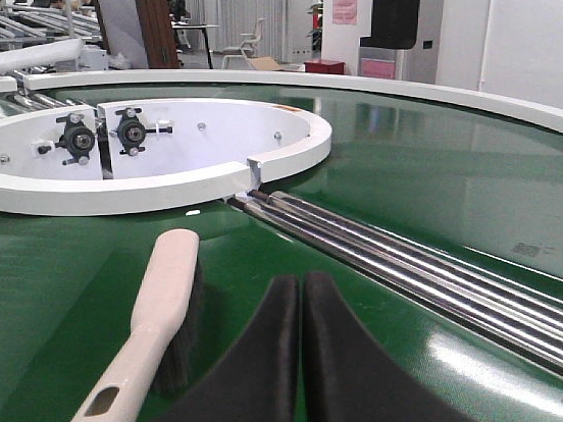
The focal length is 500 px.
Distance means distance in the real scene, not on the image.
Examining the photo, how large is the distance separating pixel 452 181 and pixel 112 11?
6.147 feet

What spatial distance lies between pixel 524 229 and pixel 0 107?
3.916ft

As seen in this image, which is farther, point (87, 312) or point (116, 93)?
point (116, 93)

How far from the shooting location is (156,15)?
196.2 cm

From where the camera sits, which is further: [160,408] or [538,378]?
[538,378]

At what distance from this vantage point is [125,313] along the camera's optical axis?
0.44 metres

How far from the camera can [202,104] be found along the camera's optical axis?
1.14 meters

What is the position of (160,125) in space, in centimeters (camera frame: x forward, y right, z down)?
(113.3, -27.1, -19.2)

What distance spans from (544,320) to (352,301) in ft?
0.52

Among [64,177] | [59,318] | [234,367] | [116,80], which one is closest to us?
[234,367]

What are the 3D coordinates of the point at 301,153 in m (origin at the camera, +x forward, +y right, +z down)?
(0.759, 0.031, -0.088)

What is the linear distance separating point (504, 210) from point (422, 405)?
2.090 ft

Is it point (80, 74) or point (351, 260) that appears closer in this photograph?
point (351, 260)

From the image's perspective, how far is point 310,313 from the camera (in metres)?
0.10

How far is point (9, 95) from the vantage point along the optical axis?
1.40 meters

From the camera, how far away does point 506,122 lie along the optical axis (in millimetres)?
1104

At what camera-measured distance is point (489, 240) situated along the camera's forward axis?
572mm

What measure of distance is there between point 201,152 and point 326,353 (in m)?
1.11

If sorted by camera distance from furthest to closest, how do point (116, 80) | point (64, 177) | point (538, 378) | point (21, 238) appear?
point (116, 80) → point (64, 177) → point (21, 238) → point (538, 378)

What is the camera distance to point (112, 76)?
157.7 centimetres

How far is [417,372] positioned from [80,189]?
17.44 inches

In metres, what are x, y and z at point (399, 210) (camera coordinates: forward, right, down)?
(0.653, 0.154, -0.001)

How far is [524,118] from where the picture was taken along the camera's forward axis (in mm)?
1135
